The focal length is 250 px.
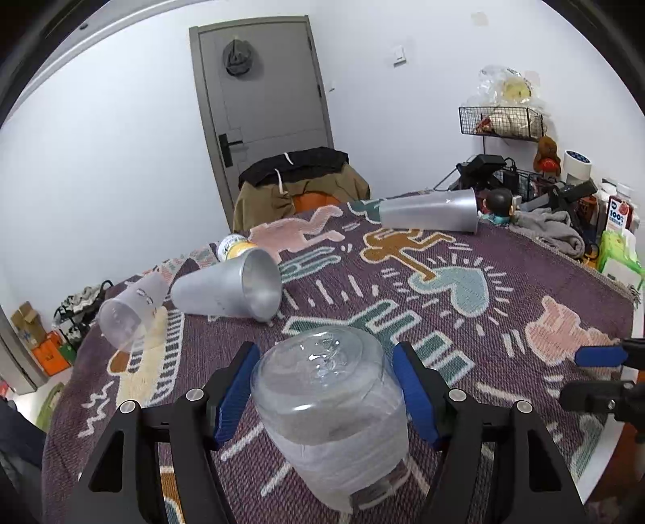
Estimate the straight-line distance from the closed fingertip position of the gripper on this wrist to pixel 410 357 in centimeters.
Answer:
4.9

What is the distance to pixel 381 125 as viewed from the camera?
1130 mm

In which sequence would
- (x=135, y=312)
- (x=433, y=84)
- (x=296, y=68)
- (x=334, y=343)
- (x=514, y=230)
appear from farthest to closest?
(x=296, y=68), (x=433, y=84), (x=514, y=230), (x=135, y=312), (x=334, y=343)

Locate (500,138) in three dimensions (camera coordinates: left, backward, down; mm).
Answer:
(-599, -586, -484)

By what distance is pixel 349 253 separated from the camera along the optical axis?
1.334ft

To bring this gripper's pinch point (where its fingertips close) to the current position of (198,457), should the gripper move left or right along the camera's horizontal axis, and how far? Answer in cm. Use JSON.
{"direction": "left", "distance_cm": 3.3}

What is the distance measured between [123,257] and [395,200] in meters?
1.791

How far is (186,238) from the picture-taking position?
1.505m

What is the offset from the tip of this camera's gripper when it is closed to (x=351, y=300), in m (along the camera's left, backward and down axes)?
(-0.033, -0.170, -0.010)

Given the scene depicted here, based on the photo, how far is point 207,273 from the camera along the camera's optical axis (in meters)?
0.285

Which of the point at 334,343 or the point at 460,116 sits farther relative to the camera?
the point at 460,116

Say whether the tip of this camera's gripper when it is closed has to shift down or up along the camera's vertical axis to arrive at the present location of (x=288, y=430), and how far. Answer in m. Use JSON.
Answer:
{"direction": "down", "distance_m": 0.018}

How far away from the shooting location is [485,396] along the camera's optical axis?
0.156 meters

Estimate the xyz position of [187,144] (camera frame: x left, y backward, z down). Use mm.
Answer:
(884, -1248, -874)

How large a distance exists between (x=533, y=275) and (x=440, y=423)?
329 mm

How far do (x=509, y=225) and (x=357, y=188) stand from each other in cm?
72.9

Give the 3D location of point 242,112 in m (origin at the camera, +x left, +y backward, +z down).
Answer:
(0.545, -1.298, -1.105)

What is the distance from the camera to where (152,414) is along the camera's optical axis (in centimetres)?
6.2

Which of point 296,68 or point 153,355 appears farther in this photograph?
point 296,68

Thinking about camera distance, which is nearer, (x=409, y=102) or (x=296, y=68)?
(x=409, y=102)

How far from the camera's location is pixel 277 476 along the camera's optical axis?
5.27 inches

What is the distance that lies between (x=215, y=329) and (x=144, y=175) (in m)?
1.561

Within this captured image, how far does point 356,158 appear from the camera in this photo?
4.870ft

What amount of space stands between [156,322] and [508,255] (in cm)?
55.1

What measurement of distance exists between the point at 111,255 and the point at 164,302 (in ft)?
5.045

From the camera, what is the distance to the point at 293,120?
147.3 centimetres

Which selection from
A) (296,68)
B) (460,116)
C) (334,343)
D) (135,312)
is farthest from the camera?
(296,68)
